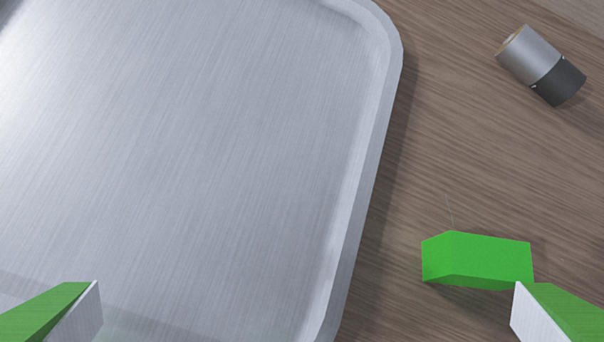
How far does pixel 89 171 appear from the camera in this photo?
0.205 metres

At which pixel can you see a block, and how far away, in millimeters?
(476, 261), 217 millimeters

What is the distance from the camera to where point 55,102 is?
0.211 metres

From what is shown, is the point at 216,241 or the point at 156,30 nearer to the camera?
the point at 216,241

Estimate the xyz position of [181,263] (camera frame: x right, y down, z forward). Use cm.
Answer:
(-5.2, 4.1, 20.2)

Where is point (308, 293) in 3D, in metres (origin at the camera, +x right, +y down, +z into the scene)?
(0.003, 0.056, 0.213)

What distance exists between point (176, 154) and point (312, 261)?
82 mm

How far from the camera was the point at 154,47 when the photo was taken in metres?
0.234

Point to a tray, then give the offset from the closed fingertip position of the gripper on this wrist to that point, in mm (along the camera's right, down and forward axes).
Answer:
(192, 159), offset (-53, -38, 105)

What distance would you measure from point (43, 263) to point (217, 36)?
0.138m

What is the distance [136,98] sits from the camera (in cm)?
22.2

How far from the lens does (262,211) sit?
221 mm

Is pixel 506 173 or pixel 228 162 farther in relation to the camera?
pixel 506 173

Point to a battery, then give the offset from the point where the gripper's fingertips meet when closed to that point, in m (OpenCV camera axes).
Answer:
(540, 66), offset (0.144, -0.096, 0.168)

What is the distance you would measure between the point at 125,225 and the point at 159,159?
0.111 feet

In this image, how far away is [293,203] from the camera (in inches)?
8.91

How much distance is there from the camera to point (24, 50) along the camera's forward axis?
0.215 metres

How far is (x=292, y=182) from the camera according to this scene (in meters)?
0.230

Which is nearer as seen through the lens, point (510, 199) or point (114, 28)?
point (114, 28)

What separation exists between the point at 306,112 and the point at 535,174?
0.480ft
